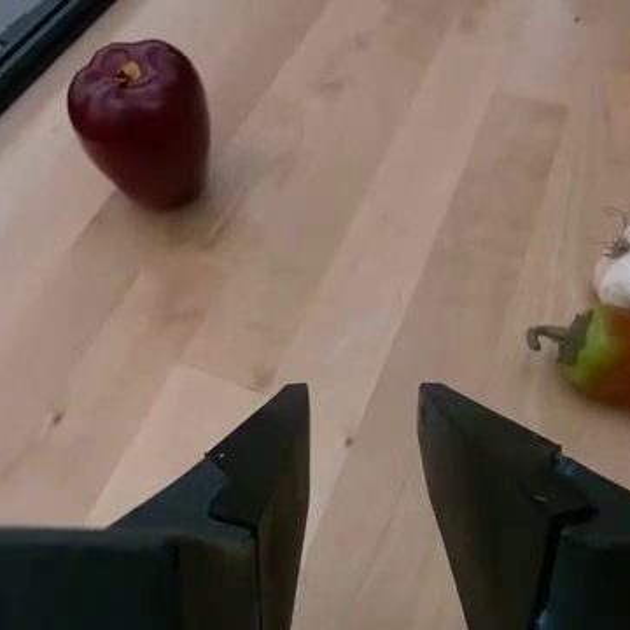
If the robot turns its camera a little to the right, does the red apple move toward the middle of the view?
no
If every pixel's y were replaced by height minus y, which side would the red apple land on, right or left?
left
